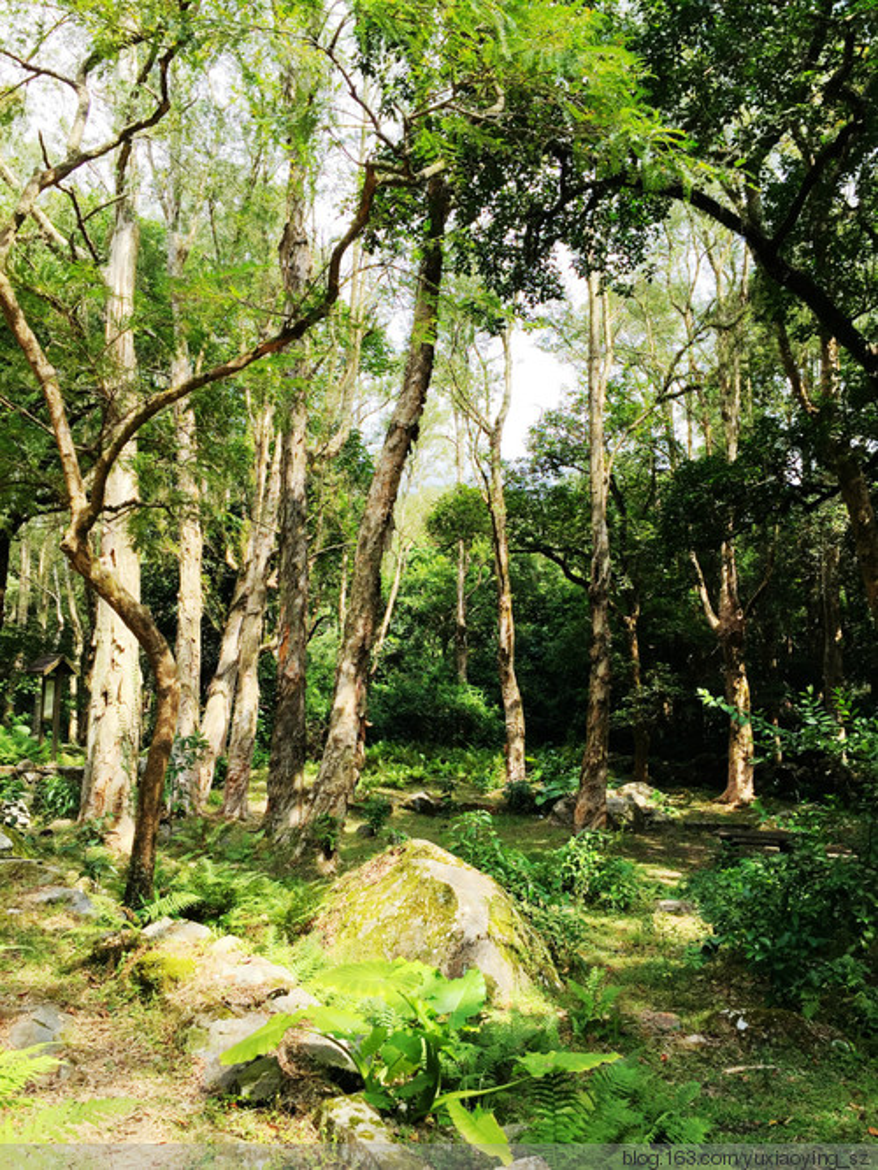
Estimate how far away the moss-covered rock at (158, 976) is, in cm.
422.3
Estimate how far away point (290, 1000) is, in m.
3.936
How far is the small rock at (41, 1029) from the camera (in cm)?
356.0
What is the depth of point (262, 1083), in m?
3.180
